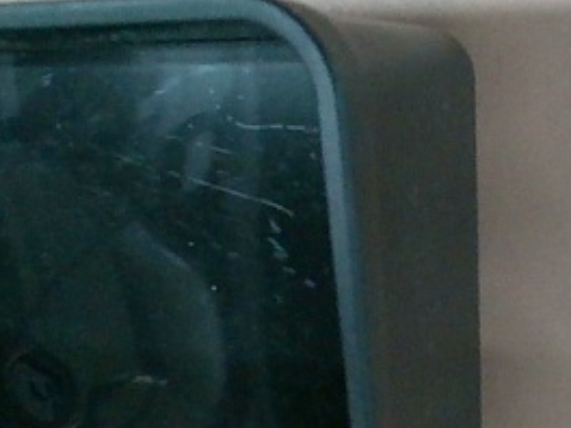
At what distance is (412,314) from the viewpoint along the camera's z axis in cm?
14.4

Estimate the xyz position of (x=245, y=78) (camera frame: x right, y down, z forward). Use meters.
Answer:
(-0.009, -0.033, 0.218)

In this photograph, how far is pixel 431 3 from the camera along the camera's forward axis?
223 mm

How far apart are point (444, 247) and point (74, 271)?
13.9cm

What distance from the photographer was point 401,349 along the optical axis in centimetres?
13.7

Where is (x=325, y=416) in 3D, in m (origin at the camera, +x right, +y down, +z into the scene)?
(0.011, 0.057, 0.235)

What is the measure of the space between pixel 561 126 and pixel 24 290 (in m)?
0.174

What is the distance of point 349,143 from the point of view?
11.6 centimetres

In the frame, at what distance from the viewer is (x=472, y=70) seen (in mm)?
214

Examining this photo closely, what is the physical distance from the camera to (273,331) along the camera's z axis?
0.237 meters

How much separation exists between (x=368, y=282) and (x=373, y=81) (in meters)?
0.029

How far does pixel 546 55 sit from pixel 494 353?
0.282ft

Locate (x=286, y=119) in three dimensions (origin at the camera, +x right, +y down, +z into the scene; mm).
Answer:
(1, -23, 216)

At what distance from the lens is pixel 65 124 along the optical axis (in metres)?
0.248

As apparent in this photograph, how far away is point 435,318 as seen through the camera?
0.159m

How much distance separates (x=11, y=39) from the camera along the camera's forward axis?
0.236 m

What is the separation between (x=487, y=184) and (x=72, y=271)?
12.9 centimetres

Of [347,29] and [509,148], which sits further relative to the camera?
[509,148]

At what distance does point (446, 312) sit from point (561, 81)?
8.0 centimetres
